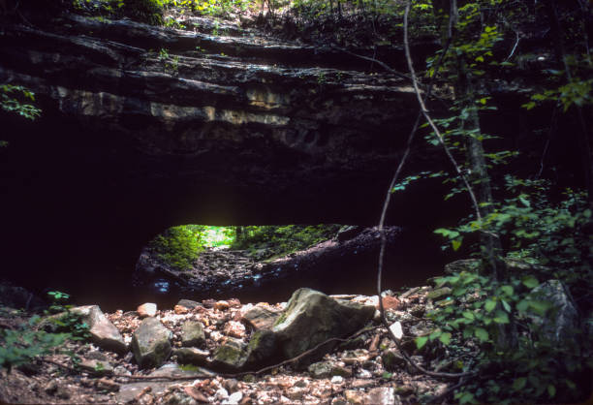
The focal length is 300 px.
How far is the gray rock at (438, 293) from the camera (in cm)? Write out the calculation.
Endpoints: (427, 295), (451, 291)
True span ≈ 33.3 cm
Span in pixels = √((451 − 427)² + (295 − 291)²) = 24 px
Distance from the camera = focal length × true span ÷ span in pixels = 300 × 33.3 ÷ 24 = 416.2 cm
